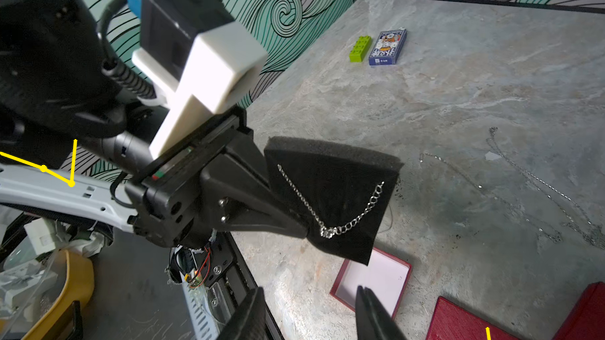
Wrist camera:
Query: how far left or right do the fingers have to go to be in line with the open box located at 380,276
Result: Roughly 10.4 cm to the right.
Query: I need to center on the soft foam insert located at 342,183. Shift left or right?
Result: Confirmed: right.
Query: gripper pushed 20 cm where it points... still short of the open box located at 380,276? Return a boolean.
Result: false
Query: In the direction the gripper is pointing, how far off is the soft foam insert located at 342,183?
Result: Something like 5.5 cm.
